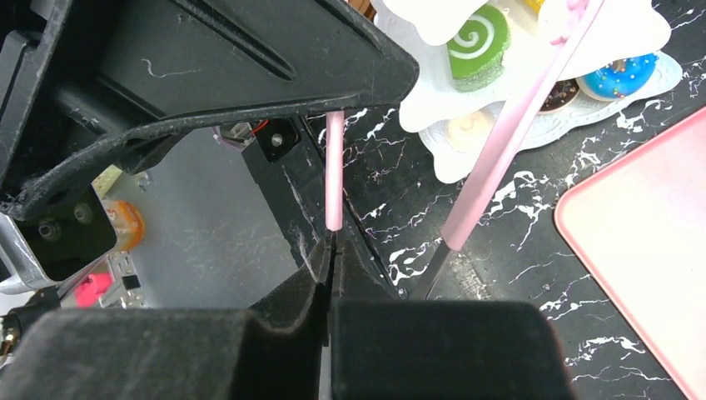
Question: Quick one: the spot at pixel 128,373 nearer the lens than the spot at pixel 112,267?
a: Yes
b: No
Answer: a

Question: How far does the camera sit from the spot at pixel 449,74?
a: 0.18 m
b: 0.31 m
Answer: b

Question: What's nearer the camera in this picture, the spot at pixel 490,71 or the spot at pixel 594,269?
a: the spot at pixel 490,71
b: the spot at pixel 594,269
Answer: a

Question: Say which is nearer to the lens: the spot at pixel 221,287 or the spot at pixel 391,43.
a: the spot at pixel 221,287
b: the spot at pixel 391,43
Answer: b

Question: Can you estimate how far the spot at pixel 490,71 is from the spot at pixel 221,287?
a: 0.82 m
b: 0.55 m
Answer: b

